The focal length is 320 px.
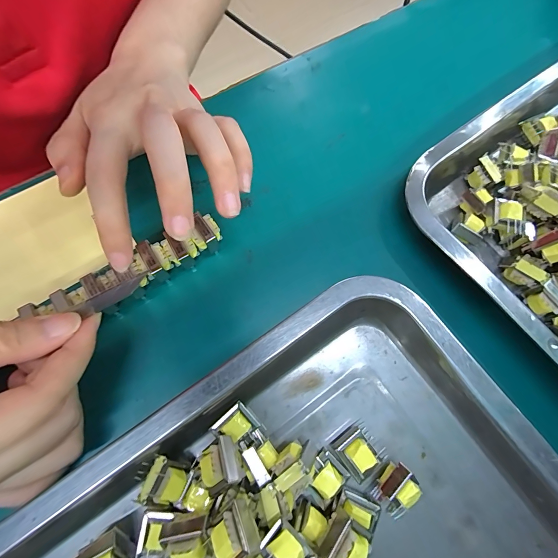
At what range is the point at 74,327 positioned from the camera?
5.74 inches

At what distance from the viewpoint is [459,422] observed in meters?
0.171

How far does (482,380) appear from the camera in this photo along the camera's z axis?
16.3cm

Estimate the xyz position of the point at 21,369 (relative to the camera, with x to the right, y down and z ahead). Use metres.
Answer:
(-0.119, 0.042, 0.146)

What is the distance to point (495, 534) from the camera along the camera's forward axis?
15.9cm

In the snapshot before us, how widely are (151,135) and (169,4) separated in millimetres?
164

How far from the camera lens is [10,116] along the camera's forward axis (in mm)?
219

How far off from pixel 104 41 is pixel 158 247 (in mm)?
163

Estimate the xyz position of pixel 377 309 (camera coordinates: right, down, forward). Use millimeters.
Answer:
(55, 17, 177)

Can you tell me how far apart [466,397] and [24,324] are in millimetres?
213

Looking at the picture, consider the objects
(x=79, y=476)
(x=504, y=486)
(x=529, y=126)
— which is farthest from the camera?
(x=529, y=126)

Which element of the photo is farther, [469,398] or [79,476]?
[469,398]

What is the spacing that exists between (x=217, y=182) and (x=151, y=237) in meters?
0.056

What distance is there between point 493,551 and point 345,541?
0.089 m

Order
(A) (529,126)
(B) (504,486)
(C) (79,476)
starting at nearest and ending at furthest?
(C) (79,476) → (B) (504,486) → (A) (529,126)

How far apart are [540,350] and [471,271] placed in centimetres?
5.3

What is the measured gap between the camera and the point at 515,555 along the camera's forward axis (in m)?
0.156

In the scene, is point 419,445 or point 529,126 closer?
point 419,445

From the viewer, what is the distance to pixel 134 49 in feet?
0.676

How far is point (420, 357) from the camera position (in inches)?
6.90

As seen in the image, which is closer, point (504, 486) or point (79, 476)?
point (79, 476)

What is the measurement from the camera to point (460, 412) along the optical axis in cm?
16.8

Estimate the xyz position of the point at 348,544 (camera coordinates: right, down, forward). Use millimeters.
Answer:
(28, 107, 128)
